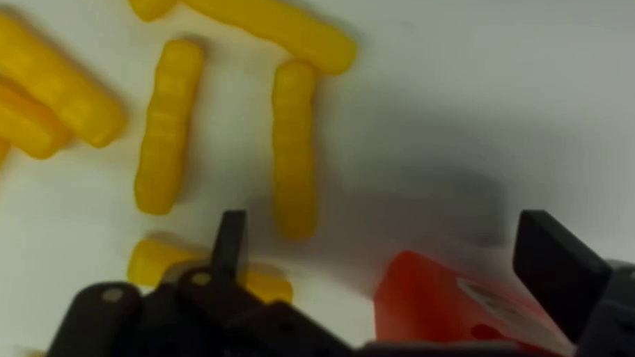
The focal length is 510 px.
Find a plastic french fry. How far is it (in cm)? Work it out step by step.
Position in the image: (30, 62)
Opposite edges: (27, 91), (59, 53)
Size in the image = sqrt((59 - 27)^2 + (91 - 53)^2) = 50 px
Real size ≈ 1.5 cm
Distance = focal length * real size / size in the image = 510 * 1.5 / 50 = 15.3 cm
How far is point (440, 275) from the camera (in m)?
0.161
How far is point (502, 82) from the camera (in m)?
0.160
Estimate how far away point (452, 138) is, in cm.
16.4
